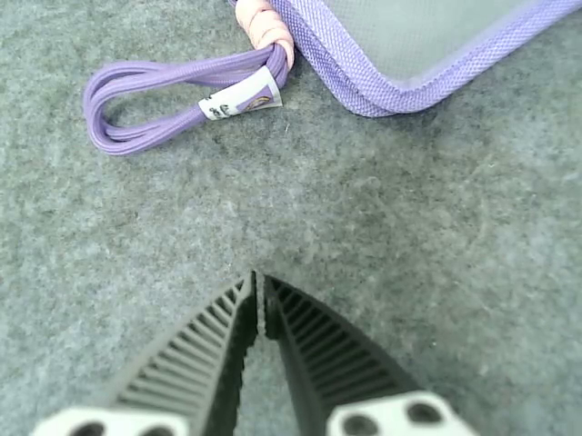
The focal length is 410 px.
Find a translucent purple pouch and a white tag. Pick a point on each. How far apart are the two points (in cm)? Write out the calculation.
Translucent purple pouch: pixel (388, 56), depth ≈ 18.0 cm
White tag: pixel (255, 93), depth ≈ 16.3 cm
Offset across the image ≈ 6.0 cm
Depth offset = 18.0 - 16.3 = 1.7 cm
Total distance = √(offset across the image² + depth offset²) = √(6.0² + 1.7²) = 6.2 cm
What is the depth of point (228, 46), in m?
0.184
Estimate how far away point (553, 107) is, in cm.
17.1
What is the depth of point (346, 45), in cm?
15.6
